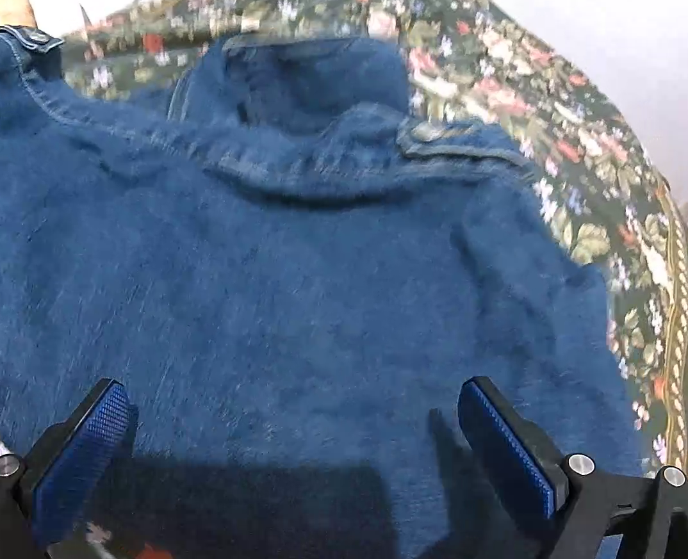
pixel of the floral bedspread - x=513, y=45
